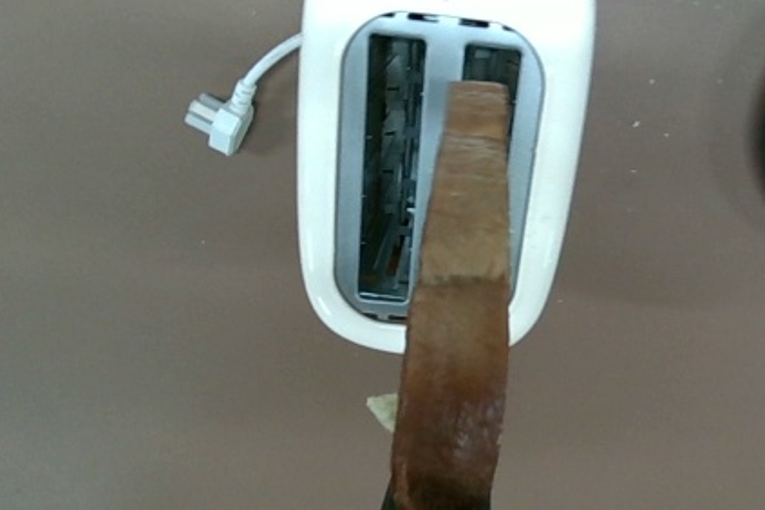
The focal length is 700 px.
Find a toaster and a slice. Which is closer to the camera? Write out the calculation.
Toaster: at (335, 60), depth ≈ 30.1 cm
Slice: at (458, 313), depth ≈ 12.4 cm
Depths: 12.4 < 30.1
Closer: slice
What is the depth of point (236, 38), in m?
0.45
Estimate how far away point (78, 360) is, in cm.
54.9
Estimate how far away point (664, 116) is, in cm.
47.4
